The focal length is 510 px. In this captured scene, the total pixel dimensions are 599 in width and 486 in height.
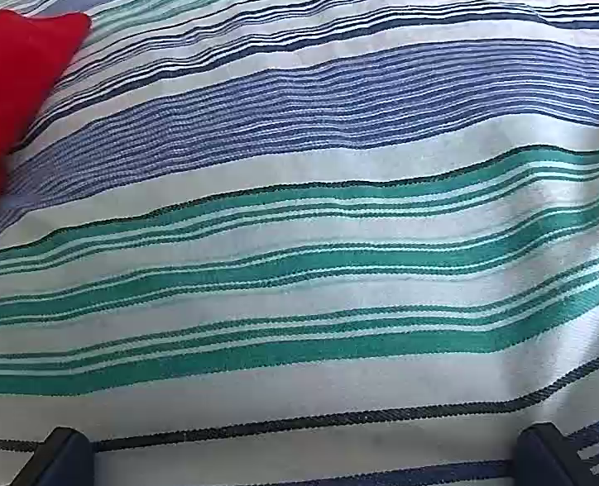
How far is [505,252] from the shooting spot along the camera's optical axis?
0.11 meters

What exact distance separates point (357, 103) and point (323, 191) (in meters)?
0.04

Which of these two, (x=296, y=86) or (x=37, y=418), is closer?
(x=37, y=418)

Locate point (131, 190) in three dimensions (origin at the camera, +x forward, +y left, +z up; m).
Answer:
(0.142, 0.048, 0.016)

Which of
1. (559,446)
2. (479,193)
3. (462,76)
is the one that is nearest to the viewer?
(559,446)

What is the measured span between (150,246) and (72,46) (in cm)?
16.8

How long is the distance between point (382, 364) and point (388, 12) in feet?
0.52

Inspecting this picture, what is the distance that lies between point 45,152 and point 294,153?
98mm

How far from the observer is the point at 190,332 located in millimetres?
105

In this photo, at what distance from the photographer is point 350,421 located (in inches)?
3.49

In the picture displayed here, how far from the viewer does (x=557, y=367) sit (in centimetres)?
8.8

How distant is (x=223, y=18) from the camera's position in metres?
0.22

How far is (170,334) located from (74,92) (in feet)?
0.48

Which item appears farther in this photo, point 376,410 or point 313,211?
point 313,211

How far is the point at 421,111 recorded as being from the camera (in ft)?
0.48

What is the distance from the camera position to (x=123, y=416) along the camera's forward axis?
95mm

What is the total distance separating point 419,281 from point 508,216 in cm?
3.0

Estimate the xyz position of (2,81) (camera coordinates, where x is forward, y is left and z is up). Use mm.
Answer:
(197, 136, 77)

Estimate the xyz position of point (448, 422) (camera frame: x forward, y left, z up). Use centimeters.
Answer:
(8.5, -2.7, -3.2)

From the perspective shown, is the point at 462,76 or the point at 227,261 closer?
the point at 227,261

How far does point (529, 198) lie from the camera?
0.384 ft

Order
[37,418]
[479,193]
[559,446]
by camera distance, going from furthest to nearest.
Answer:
[479,193] → [37,418] → [559,446]

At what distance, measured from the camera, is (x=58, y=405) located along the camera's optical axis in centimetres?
9.8
